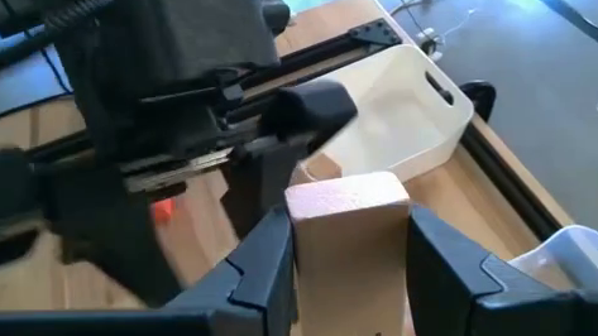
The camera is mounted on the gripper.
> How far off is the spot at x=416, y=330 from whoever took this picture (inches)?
The spot at x=416, y=330 sits about 3.1 inches away.
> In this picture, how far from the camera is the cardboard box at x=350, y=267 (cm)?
Around 10.3 centimetres.
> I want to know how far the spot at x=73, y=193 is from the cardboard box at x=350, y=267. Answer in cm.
It's about 11.5 centimetres.
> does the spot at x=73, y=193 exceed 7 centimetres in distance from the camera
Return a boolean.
true
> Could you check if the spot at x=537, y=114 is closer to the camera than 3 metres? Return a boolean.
true
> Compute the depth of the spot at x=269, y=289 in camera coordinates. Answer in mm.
Somewhere near 65 millimetres.
